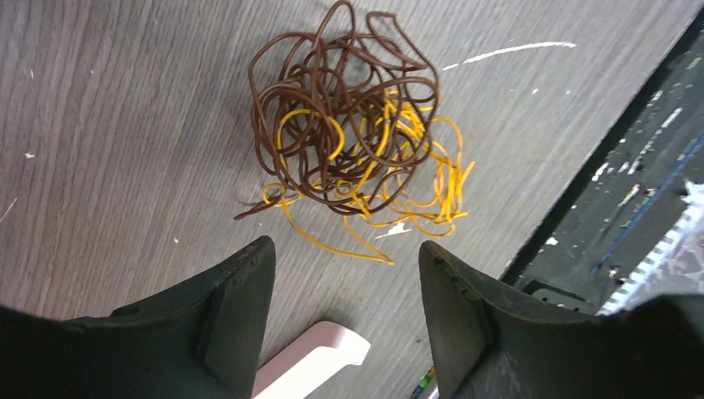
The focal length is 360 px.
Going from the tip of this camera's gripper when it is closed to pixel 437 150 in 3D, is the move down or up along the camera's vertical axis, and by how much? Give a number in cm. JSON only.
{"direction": "up", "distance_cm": 4.7}

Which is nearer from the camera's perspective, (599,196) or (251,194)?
(251,194)

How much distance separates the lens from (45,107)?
0.153m

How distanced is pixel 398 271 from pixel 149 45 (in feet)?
0.611

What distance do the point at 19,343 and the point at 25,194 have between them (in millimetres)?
173

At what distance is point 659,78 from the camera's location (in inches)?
8.79

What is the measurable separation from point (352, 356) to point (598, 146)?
0.698 feet

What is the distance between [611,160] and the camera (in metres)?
0.242

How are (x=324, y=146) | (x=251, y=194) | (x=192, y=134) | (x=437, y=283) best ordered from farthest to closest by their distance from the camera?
(x=251, y=194) > (x=192, y=134) > (x=324, y=146) > (x=437, y=283)

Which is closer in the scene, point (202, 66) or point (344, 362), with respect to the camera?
point (202, 66)

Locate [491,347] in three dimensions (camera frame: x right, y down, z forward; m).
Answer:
(0.029, 0.030, 0.073)

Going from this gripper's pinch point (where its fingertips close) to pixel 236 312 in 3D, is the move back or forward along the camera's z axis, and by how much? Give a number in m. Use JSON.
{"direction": "back", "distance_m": 0.050}

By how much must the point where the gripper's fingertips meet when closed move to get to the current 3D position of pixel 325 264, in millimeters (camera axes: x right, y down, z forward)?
(-14, 22, 75)

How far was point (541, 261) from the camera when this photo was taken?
27.0 centimetres

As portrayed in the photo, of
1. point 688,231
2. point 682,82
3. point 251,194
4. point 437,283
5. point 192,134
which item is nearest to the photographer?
point 437,283

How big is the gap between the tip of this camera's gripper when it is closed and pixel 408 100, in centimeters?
8.0

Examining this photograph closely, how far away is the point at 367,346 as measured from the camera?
0.231m

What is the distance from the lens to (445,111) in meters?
0.198

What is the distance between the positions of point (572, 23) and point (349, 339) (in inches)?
8.75

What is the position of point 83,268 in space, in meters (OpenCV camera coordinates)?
(-0.142, 0.036, 0.188)

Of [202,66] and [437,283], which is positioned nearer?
[437,283]

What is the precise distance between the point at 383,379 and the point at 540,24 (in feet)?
0.879

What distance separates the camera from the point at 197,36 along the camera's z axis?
0.155 meters

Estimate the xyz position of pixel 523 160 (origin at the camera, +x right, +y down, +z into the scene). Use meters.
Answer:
(0.108, -0.026, 0.225)

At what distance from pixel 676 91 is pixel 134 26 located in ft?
1.018

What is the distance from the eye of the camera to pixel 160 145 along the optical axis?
0.171m

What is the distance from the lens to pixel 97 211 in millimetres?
177
